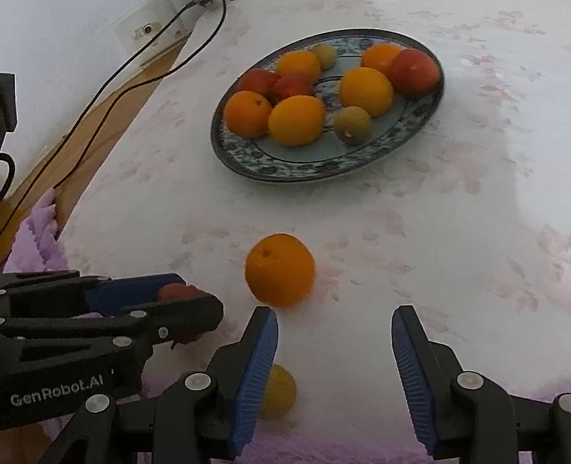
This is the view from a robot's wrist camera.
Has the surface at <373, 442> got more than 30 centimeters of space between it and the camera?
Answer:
No.
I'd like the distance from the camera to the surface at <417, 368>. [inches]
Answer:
3.2 inches.
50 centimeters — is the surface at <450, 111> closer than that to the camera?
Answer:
Yes.
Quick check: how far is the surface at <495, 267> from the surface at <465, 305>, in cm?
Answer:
2.5 centimeters.
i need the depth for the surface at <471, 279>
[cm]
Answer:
14.8 centimeters.
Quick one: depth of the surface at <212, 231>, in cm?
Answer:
22.7 centimeters.
